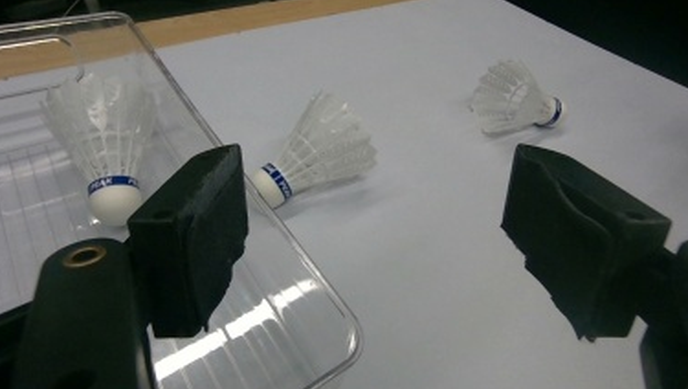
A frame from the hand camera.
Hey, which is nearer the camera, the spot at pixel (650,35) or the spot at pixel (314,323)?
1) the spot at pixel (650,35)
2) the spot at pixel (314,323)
2) the spot at pixel (314,323)
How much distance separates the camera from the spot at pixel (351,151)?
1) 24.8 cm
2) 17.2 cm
1) 24.8 cm
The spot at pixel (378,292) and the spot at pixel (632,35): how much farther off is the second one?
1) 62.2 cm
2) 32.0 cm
2) 32.0 cm
